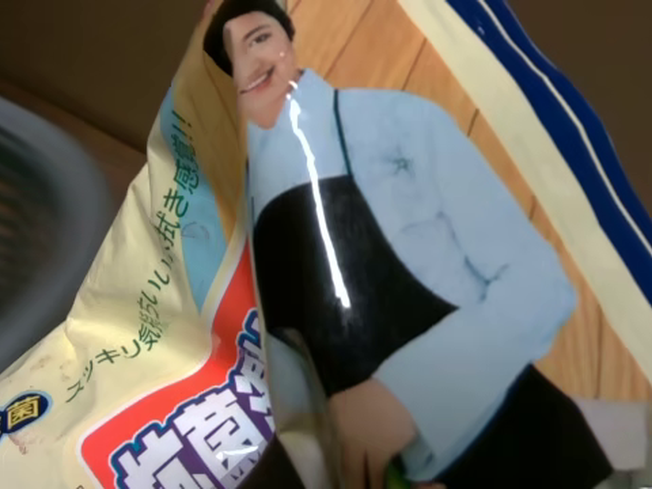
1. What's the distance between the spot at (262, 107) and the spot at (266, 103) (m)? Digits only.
0.001
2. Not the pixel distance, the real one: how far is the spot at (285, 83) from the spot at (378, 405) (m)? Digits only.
0.065
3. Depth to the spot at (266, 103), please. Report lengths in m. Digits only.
0.090
